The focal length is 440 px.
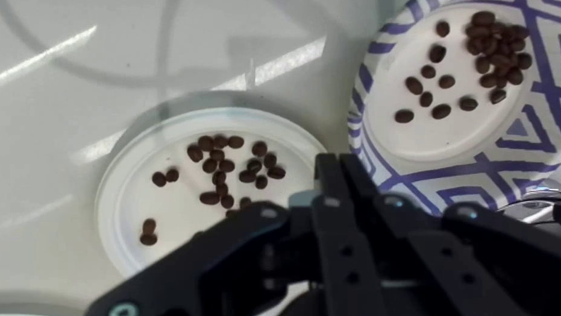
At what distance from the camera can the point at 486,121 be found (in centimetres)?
28.3

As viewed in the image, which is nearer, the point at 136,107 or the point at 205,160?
the point at 136,107

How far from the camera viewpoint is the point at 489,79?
0.873 ft

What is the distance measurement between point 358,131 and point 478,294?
0.149m

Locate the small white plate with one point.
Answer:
[191,224]

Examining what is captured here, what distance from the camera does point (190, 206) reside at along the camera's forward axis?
27.5cm

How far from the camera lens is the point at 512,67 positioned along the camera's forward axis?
0.875 feet

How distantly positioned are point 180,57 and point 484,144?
19.7 cm

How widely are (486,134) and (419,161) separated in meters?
0.045

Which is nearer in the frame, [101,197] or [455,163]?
[101,197]

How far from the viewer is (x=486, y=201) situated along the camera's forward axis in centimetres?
27.9

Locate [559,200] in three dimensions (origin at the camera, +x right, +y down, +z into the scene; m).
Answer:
(0.191, 0.029, 0.318)

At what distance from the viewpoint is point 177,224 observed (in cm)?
27.9

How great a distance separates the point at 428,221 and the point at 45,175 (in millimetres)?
213

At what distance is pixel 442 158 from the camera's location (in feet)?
0.962

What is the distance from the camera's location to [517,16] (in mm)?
242

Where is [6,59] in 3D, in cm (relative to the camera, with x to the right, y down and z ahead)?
(-13.7, -4.9, 21.1)
